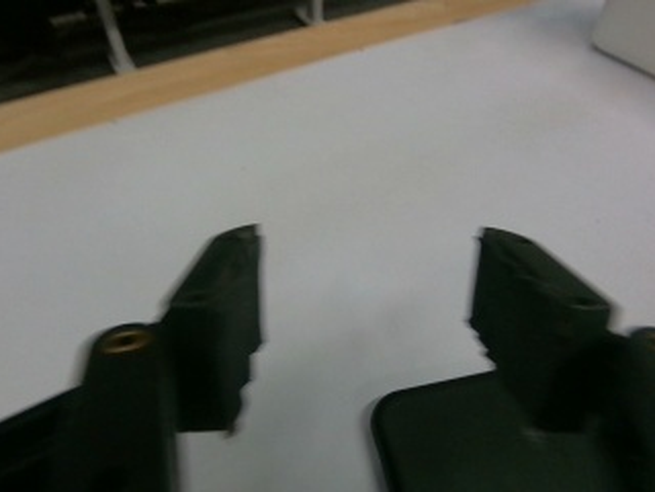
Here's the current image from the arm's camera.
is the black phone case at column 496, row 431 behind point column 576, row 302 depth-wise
Yes.

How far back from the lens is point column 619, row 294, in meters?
Its depth is about 0.212 m.

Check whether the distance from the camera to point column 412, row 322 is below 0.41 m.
Yes.

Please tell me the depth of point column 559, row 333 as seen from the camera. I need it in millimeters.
75 mm.

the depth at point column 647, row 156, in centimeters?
28.3 cm or so.

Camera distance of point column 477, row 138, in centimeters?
Estimated at 29.1 cm.

